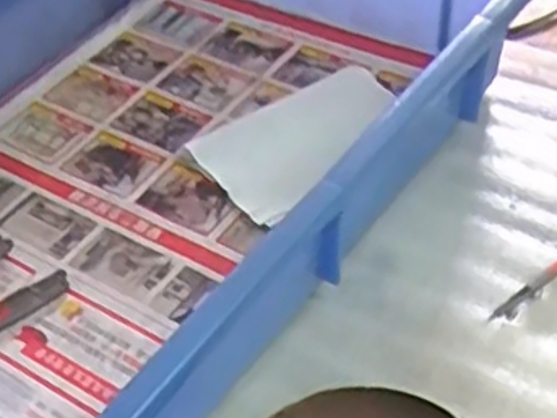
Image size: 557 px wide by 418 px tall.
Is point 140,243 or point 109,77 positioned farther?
point 109,77

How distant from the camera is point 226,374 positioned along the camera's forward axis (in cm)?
39.9

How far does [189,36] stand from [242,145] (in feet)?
0.431

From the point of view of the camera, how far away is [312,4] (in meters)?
0.633

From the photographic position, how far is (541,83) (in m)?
0.568

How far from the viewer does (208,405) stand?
40.1 centimetres

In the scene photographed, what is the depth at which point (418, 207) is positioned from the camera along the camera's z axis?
495mm

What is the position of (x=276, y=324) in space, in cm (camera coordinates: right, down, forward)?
(-0.1, 5.4, 41.9)

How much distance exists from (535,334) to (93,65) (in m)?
0.341

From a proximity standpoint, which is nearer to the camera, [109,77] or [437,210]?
[437,210]

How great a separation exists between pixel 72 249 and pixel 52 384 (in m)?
0.084

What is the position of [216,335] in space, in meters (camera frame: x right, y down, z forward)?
(-0.025, 0.051, 0.362)

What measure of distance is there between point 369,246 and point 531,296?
84 millimetres

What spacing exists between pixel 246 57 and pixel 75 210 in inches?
6.50

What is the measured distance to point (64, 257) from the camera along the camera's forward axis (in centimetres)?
48.5

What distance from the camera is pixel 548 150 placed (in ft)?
1.728

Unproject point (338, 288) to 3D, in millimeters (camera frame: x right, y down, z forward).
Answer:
(30, 40, 453)

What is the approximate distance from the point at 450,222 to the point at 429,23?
0.477ft

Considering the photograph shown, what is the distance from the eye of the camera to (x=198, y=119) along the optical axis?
1.855ft

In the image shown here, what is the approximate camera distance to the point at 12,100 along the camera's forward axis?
22.82 inches
